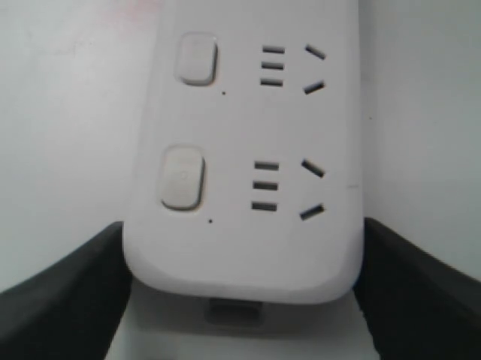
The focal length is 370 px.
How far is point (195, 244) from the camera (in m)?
0.096
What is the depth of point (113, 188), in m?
0.136
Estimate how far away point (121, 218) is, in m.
0.133
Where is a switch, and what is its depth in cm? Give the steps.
Pixel: (198, 46)
Opposite edges: (177, 56), (216, 61)
Size in pixels = √((216 − 177)² + (61 − 56)²) = 39 px
Physical size ≈ 1.2 cm
Depth = focal length × physical size / size in pixels = 370 × 1.2 / 39 = 11.4 cm
